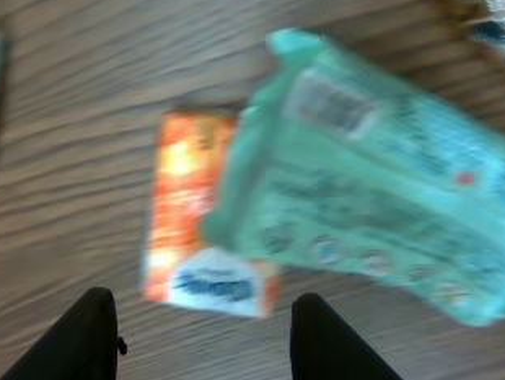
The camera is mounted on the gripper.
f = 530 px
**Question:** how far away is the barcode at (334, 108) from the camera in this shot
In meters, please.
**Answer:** roughly 0.173 meters

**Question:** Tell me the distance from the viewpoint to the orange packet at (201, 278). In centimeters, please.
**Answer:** roughly 20.0 centimeters

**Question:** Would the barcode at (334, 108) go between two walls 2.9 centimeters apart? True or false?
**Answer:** true

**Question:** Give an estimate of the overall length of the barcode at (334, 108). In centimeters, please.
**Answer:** roughly 2.7 centimeters

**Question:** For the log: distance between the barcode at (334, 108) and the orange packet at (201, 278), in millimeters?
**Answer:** roughly 82 millimeters

